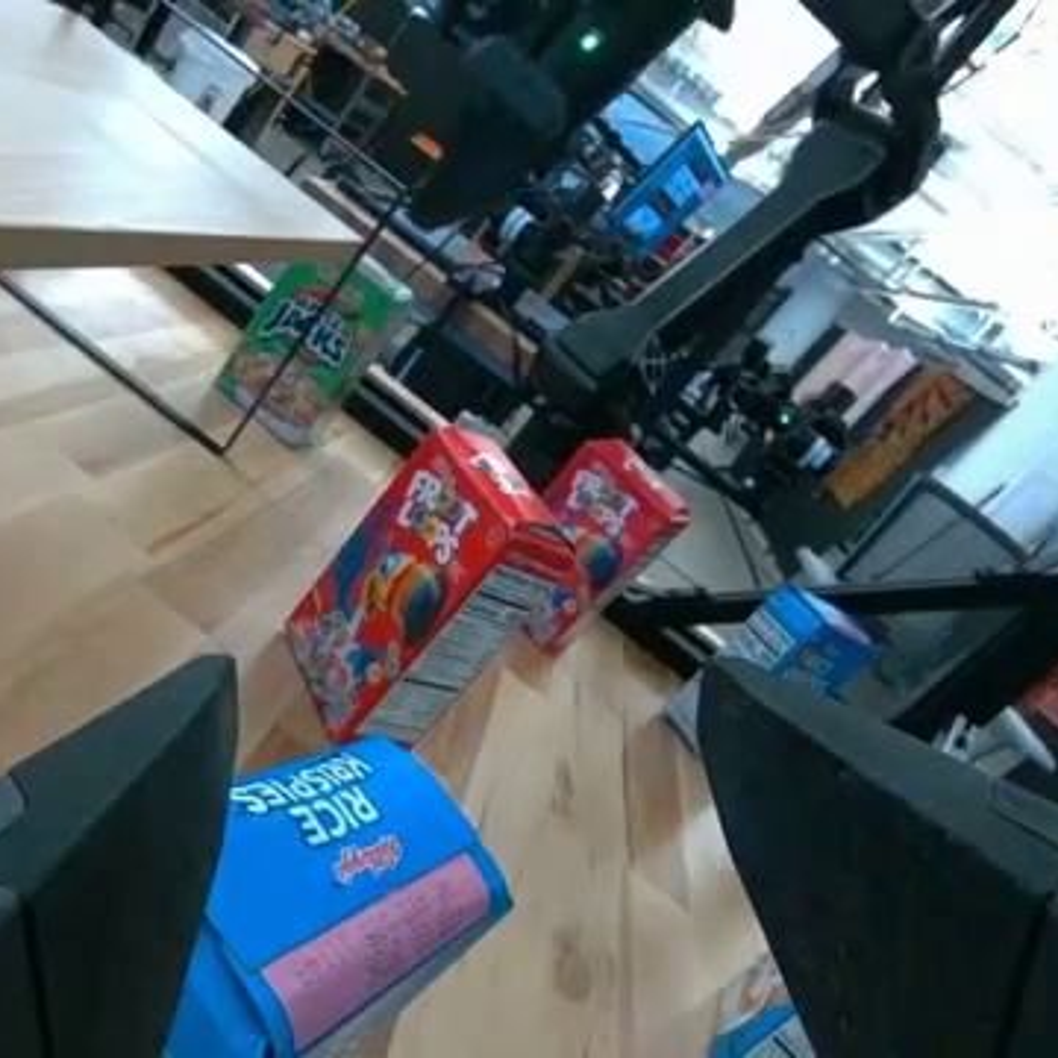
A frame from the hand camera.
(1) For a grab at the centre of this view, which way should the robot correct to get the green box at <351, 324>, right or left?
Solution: left
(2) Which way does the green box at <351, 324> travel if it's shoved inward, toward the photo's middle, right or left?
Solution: right
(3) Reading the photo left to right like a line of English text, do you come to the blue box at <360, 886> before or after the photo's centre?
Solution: before
